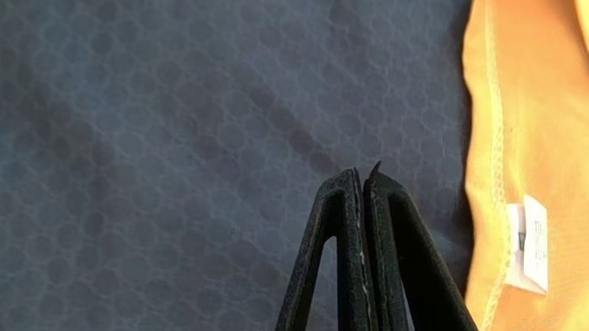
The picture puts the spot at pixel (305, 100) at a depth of 0.17 m.
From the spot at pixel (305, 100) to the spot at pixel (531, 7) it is 0.08 m.
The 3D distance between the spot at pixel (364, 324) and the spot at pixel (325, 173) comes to 0.08 m.
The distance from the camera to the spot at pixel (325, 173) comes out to 0.16 m.
